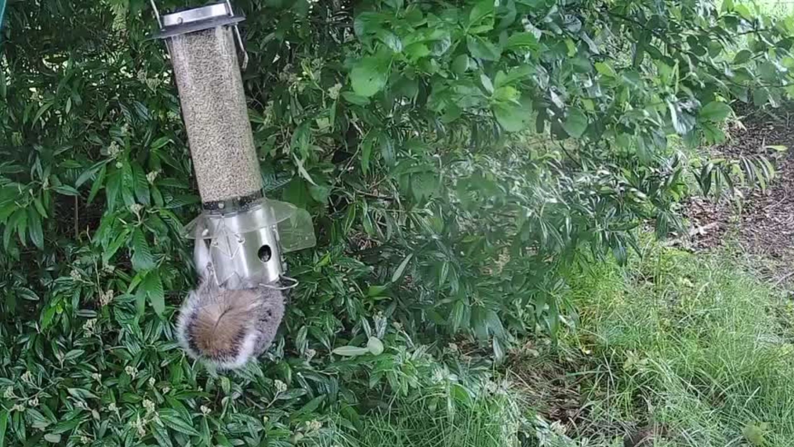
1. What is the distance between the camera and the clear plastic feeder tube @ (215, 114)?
around 1.87 m
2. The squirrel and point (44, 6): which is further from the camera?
point (44, 6)
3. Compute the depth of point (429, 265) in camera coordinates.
around 2.48 m
